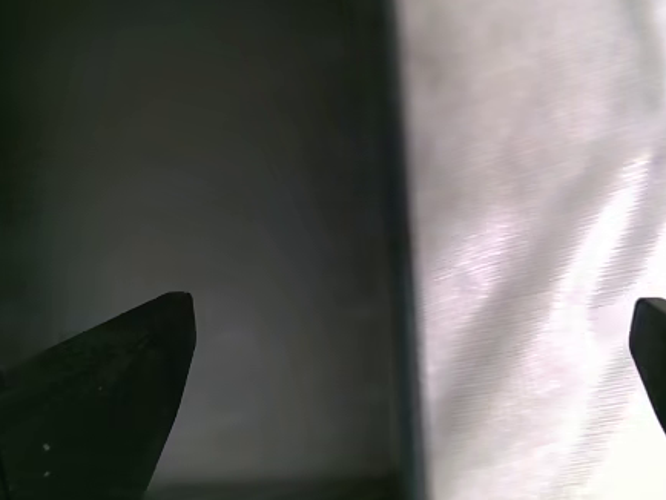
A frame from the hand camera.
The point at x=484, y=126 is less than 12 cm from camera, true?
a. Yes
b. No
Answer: b
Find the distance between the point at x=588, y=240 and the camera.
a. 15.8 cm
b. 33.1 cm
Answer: a
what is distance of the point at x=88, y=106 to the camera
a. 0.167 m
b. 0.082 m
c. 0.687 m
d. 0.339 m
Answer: a
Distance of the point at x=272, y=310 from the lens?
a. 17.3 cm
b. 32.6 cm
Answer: a
